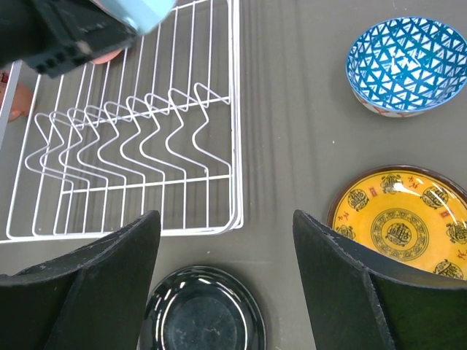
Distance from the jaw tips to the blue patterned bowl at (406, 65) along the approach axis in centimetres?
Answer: 23.9 centimeters
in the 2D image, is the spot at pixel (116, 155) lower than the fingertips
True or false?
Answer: false
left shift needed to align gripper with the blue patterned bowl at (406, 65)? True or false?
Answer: false
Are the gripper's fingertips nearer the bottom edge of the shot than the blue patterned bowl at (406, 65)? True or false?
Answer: true
